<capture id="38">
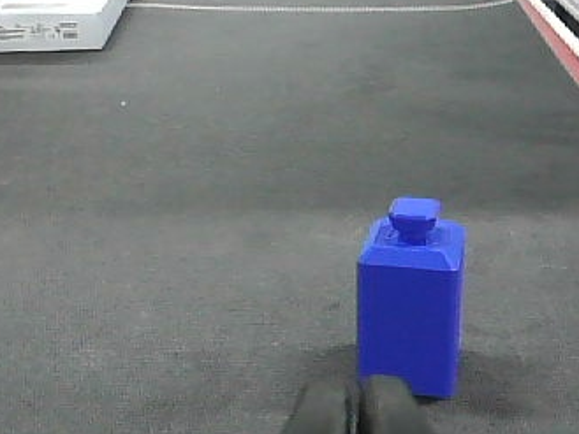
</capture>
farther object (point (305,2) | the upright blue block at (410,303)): Point (305,2)
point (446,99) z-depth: 0.854 m
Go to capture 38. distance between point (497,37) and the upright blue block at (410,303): 0.773 m
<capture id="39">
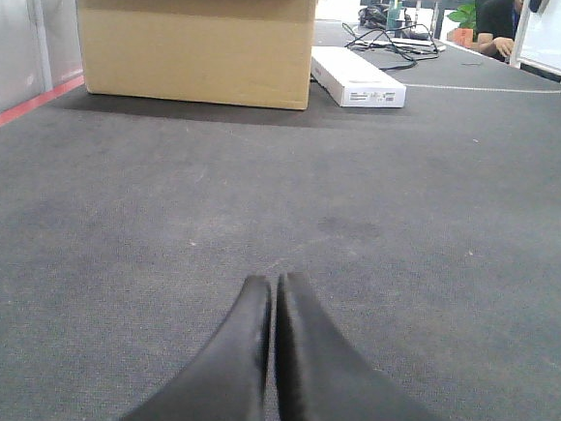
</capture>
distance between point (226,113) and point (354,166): 0.328 m
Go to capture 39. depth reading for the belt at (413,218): 0.555 m
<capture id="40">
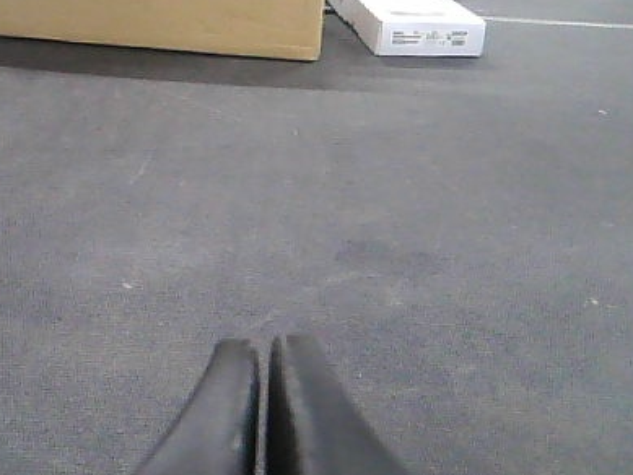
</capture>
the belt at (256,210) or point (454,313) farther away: The belt at (256,210)
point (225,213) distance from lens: 0.573 m
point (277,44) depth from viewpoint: 0.958 m
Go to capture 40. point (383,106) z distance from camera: 0.831 m
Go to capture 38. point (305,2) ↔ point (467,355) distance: 0.978 m
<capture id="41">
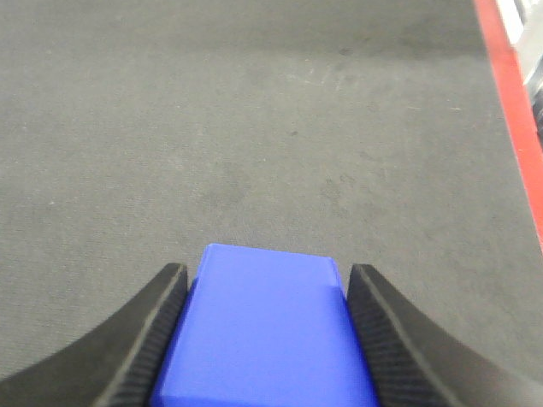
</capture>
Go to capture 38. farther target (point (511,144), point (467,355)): Point (511,144)
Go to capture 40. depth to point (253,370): 0.104 m
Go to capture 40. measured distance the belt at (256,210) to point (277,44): 0.435 m
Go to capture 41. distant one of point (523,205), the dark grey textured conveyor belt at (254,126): The dark grey textured conveyor belt at (254,126)
